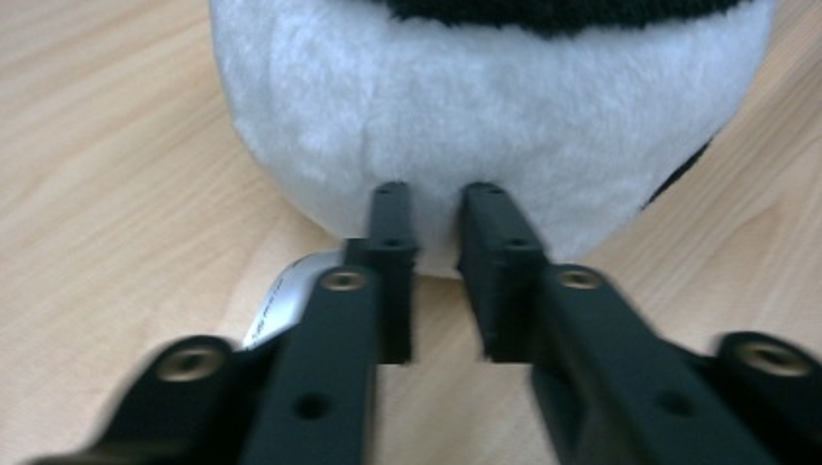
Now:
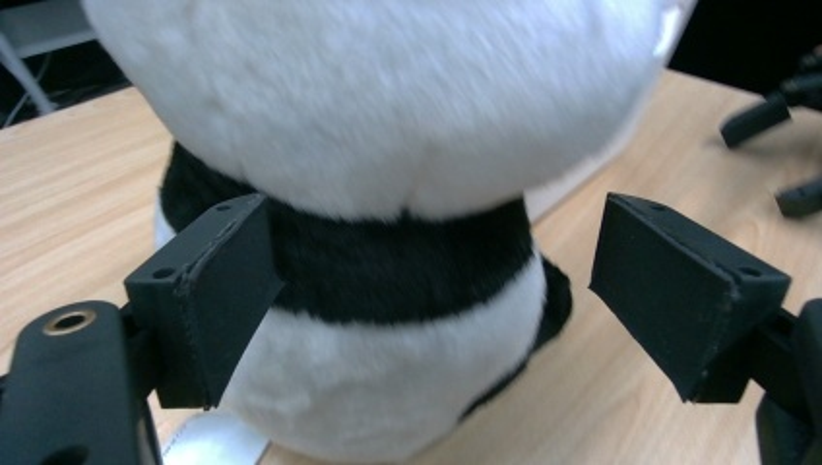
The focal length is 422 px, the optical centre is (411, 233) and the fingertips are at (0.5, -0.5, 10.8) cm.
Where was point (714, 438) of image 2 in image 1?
out of view
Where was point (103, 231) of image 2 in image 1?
[131, 64]
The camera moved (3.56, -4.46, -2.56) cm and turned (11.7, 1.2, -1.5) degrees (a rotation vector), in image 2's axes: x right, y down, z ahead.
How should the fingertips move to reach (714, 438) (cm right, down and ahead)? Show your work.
In image 1: out of view, so can't triangulate
Estimated depth ≈ 17.5 cm
Right of the camera ≈ 12.7 cm
Down from the camera ≈ 8.6 cm
From the fingertips = (right, down, depth) − fingertips = (12.7, 8.6, 17.5) − (0.5, -0.5, 10.8) = (12.2, 9.1, 6.7) cm
Between the fingers? no
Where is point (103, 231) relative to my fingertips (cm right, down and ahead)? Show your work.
In image 1: (131, 64)
Lens distortion: small
With the camera's turn undone = (131, 64) rotated by (-11.7, -1.2, 1.5) degrees = (138, 149)
Parallax in y = 149 − 231 = -82 px
Pixels from centre = 149 − 233 = -84 px
Depth = (focal length × move down − pixels from centre × move ahead) / parallax = (422 × (-4.46) − (-84) × (-2.56)) / (-82) = (-1882.12 − 215.04) / (-82) = -2097.16 / (-82) = 25.6 cm
Right of the camera ≈ -18.9 cm
Down from the camera ≈ -0.1 cm
From the fingertips = (right, down, depth) − fingertips = (-18.9, -0.1, 25.6) − (0.5, -0.5, 10.8) = (-19.4, 0.4, 14.8) cm
Between the fingers? no
